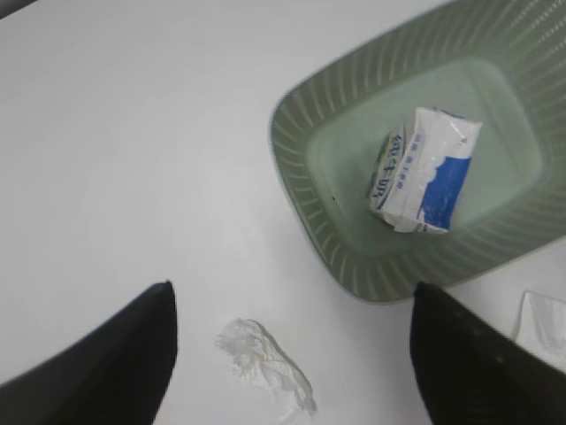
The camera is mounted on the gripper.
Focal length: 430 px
In this image, the depth of point (29,279) is roughly 38cm.
From the camera's viewpoint, the closer of point (355,255) and point (433,27) is point (433,27).
The actual distance between point (251,209) and point (526,299) is close to 23cm.
The estimated depth of point (526,299) from the camera is 34cm.
The estimated distance from point (382,384) to point (29,279) is 31cm.
The distance between the lens and point (251,209) is 37cm.
